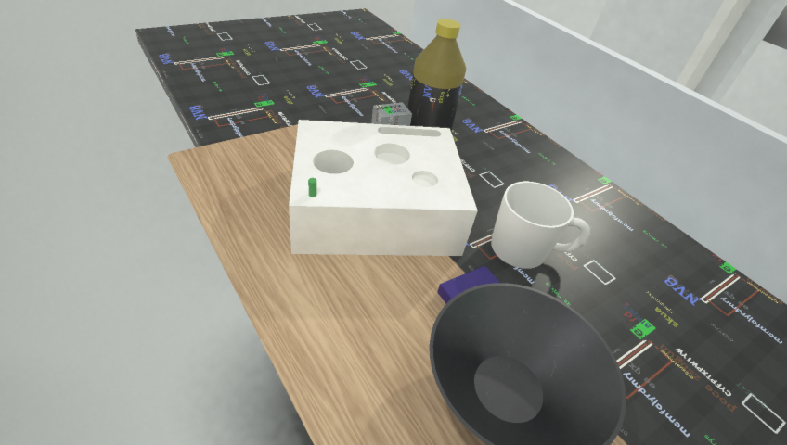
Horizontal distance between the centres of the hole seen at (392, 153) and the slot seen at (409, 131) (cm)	5.6
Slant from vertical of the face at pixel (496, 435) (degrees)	44
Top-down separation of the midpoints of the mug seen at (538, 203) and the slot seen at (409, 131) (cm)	18.3
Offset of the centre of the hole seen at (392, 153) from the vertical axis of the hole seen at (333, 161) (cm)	7.2
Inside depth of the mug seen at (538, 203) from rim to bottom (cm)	6.5
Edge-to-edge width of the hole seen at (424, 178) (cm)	3.0
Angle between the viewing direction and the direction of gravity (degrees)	47
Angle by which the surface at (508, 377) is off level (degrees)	0
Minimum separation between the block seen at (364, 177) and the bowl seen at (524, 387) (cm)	8.1
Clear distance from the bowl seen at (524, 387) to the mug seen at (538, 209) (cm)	7.0
